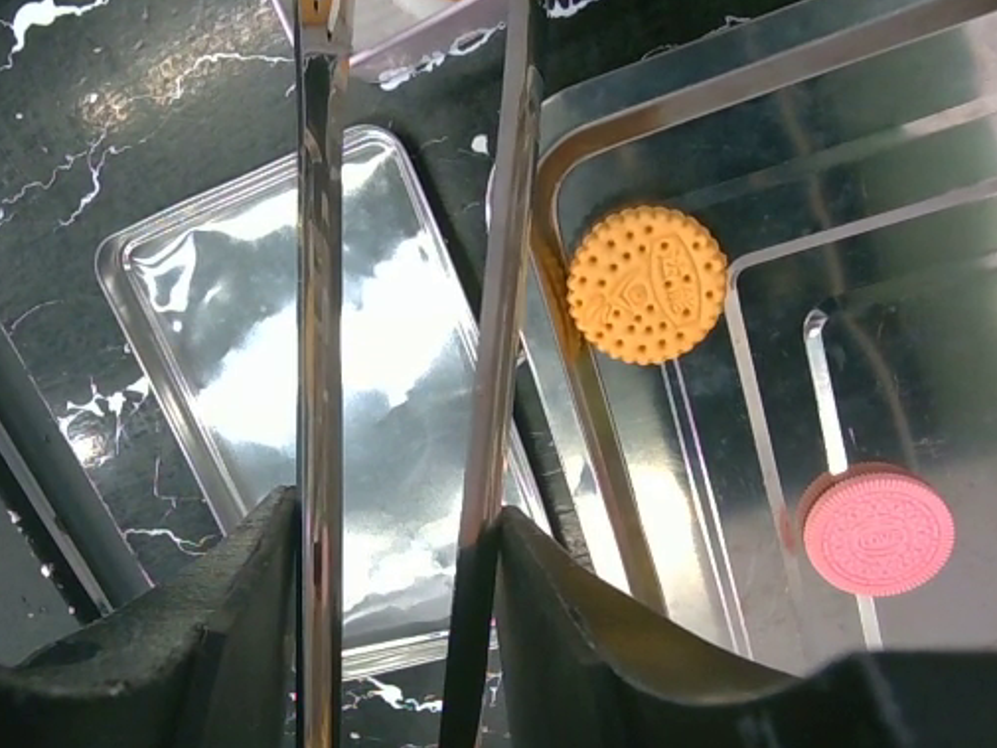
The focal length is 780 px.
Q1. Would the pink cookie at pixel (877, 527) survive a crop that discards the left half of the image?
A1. yes

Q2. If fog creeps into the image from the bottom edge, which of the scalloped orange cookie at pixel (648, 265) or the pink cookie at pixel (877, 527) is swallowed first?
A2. the pink cookie

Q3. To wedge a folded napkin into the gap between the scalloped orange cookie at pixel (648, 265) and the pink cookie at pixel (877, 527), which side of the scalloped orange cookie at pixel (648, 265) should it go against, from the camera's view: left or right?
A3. right

